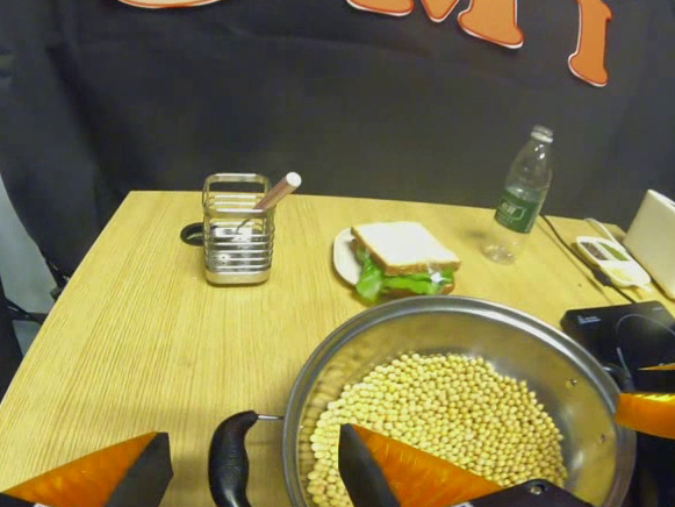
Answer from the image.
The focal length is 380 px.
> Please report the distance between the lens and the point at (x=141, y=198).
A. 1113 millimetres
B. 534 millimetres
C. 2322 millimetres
B
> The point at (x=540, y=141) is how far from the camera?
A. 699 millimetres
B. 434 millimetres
B
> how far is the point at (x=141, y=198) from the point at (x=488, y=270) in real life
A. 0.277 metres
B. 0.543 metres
B
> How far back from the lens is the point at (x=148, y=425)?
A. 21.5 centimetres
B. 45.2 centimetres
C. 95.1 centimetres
A
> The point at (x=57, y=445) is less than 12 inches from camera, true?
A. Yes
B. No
A
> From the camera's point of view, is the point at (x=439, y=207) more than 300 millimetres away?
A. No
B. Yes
B
